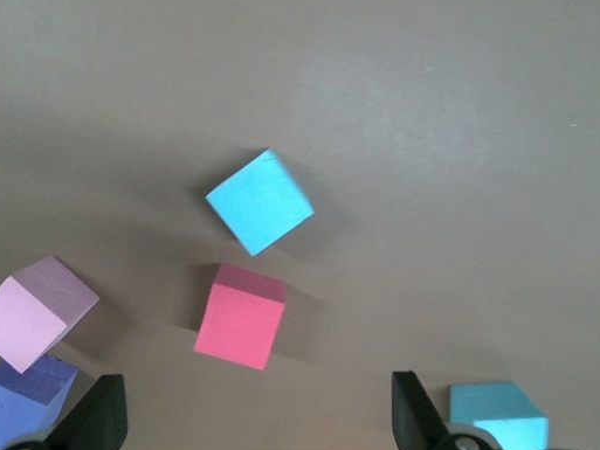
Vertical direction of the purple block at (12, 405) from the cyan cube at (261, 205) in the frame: down
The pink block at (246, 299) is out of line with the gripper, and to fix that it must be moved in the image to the right.
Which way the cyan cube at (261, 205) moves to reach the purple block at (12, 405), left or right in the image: left.
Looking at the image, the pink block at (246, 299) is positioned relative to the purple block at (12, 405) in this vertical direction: up.
